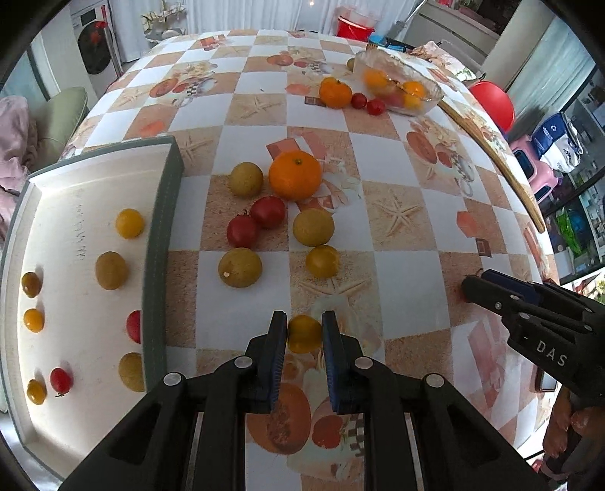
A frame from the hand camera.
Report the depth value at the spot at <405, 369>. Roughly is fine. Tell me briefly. Roughly 6 inches.
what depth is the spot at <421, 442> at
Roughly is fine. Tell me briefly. It's about 2 inches away.
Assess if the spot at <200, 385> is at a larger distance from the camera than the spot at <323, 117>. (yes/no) no
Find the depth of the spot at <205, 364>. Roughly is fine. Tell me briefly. Its depth is about 5 inches.
